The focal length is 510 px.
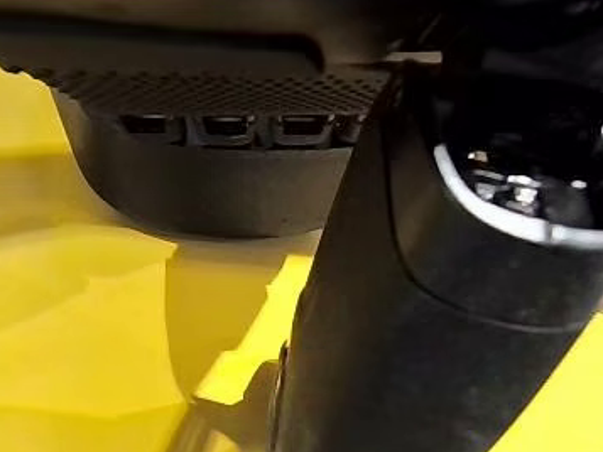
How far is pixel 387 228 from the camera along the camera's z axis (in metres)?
0.063

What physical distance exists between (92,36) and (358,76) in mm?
34

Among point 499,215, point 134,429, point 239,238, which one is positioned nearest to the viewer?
point 499,215

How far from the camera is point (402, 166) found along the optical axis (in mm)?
61

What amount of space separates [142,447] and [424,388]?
2.79 inches

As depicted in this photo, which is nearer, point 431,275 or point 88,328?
point 431,275

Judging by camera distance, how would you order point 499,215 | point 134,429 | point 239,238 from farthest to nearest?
point 239,238 > point 134,429 > point 499,215

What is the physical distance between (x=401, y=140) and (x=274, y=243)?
10.8cm

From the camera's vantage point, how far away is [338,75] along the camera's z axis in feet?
0.222

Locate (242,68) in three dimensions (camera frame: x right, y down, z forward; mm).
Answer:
(-8, -20, 65)

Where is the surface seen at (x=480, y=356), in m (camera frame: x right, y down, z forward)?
(0.021, 0.016, 0.064)

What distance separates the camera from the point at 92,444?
0.361ft

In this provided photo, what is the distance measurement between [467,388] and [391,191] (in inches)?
1.04

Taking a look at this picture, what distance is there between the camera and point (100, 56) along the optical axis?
0.203 ft

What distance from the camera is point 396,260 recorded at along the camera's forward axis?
0.205 ft

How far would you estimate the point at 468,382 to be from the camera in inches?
2.58

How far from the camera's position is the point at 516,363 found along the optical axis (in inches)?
2.53

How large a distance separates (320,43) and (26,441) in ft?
0.346

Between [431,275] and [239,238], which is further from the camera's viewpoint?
[239,238]

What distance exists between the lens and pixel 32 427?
113 millimetres

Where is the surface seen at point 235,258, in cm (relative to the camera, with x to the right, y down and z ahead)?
(-2.1, 1.1, 15.7)
